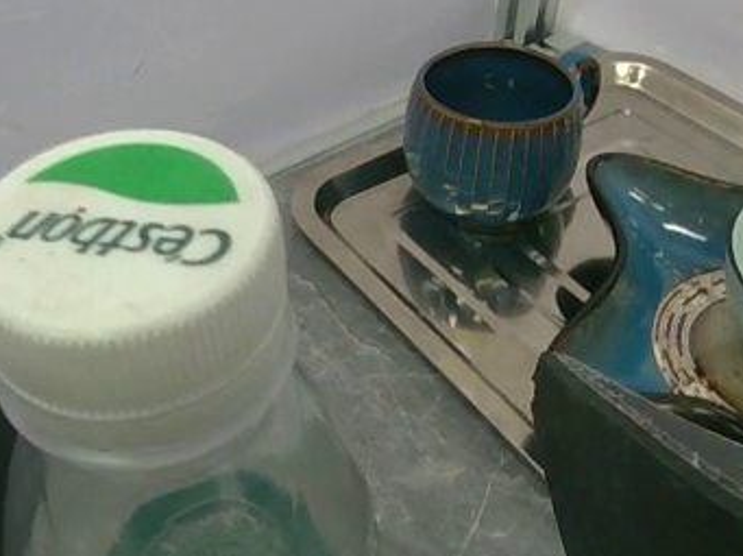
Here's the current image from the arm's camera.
**Question:** From the wrist camera's view, if the gripper slides right, is it moving away from or toward the dark blue cup?
**Answer:** Toward.

**Question:** Cropping in from just one edge, from which edge, top or bottom, would the dark blue cup survive longer than the white bottle cap near (120, 262)?
**Answer:** Bottom.

**Question:** Tallying items from right to left across the image, does the white bottle cap near (120, 262) get tallied before the dark blue cup?
**Answer:** No.

**Question:** A gripper starting at the camera moves straight at a fixed speed. Which of the white bottle cap near (120, 262) or the dark blue cup takes more time to reach?
**Answer:** The dark blue cup.

**Question:** Would you be wrong to say the white bottle cap near (120, 262) is in neither the centre nor the right of the picture?
**Answer:** No.

**Question:** Tearing strips off a print of this image starting at its bottom, which of the white bottle cap near (120, 262) or the dark blue cup is torn away first?
**Answer:** The white bottle cap.

